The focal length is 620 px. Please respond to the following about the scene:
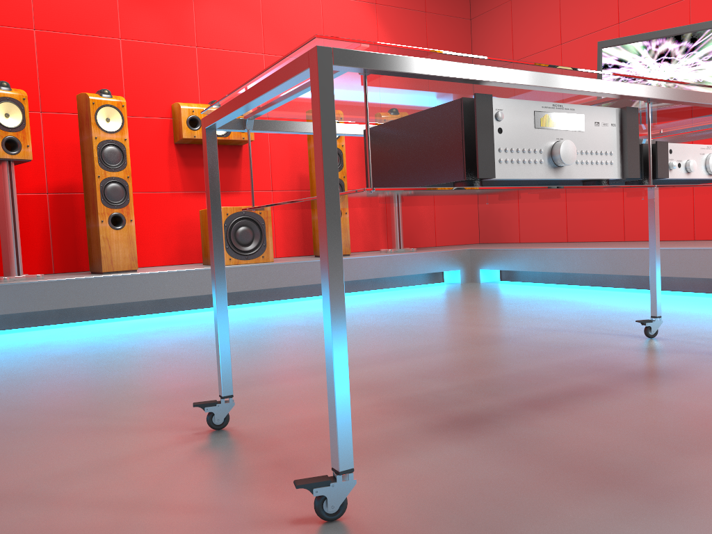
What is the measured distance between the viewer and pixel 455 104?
108 centimetres

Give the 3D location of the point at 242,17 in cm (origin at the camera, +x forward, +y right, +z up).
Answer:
(443, -82, 179)

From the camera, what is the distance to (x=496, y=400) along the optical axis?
4.79ft

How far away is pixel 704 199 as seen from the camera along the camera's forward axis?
12.5 ft

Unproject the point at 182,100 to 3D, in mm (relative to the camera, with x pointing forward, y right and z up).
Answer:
(4233, -1191, 1143)

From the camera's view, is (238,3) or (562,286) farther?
(238,3)

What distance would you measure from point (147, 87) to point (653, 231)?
131 inches

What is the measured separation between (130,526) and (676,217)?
396 cm

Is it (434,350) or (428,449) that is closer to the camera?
(428,449)

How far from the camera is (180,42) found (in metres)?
4.22

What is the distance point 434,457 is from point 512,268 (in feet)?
10.5

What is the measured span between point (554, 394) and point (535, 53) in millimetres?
4058

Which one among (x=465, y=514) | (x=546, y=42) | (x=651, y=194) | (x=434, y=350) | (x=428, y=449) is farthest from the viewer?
(x=546, y=42)

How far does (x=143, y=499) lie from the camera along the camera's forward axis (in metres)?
1.00

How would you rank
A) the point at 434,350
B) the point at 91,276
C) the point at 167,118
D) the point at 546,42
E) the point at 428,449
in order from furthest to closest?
the point at 546,42
the point at 167,118
the point at 91,276
the point at 434,350
the point at 428,449

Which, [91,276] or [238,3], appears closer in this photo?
[91,276]

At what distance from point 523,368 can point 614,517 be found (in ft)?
3.03

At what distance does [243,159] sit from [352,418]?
3373mm

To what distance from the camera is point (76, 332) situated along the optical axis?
118 inches

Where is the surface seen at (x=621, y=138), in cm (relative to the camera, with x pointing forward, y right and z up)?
(124, 53, 26)

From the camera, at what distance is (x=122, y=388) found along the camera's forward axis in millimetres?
1783

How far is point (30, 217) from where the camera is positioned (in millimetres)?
3783

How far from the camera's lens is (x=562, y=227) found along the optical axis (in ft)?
15.7
